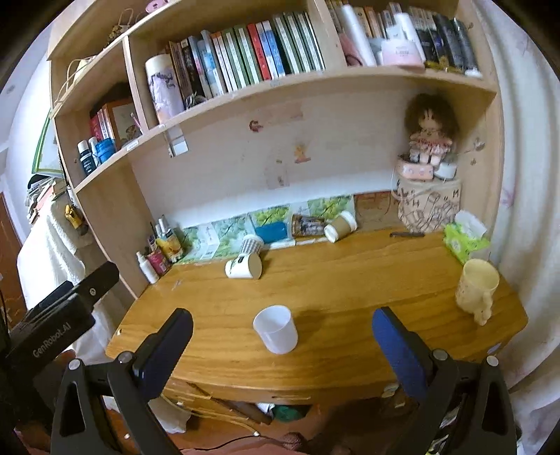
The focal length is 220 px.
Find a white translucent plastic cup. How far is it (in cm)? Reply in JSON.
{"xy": [267, 320], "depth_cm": 37.4}
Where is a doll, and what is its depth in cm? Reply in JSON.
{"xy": [430, 122], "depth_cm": 42.3}
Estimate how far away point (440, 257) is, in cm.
47.0
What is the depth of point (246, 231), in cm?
79.0
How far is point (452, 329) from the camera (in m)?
0.306
